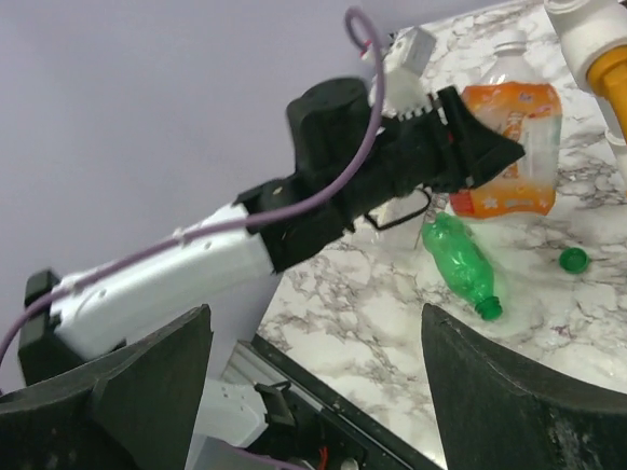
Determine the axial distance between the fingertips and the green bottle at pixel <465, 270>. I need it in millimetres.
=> I'd say 252 millimetres.
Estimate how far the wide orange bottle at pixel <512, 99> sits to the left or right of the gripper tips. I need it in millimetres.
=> 188 millimetres to the right.
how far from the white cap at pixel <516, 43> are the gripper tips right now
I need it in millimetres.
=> Distance is 423 millimetres.
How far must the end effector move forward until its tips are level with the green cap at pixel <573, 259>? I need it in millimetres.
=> About 236 millimetres, forward only.
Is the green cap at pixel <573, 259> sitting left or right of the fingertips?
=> I'd say right.
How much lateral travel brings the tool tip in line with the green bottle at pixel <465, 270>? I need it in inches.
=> Close to 7 inches to the right.
